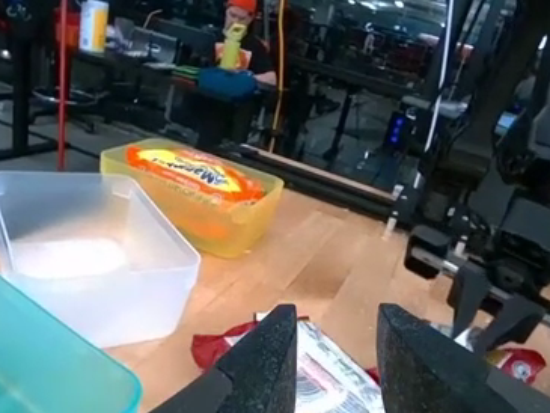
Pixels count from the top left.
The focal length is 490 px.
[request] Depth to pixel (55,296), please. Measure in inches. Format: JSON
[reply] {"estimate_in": 12.2}
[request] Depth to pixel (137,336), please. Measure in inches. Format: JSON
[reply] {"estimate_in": 14.4}
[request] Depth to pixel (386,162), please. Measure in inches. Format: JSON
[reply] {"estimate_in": 143.4}
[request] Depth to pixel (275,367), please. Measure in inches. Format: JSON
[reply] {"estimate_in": 2.9}
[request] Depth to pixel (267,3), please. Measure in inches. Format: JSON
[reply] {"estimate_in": 132.5}
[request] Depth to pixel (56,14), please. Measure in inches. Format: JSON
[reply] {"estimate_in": 88.3}
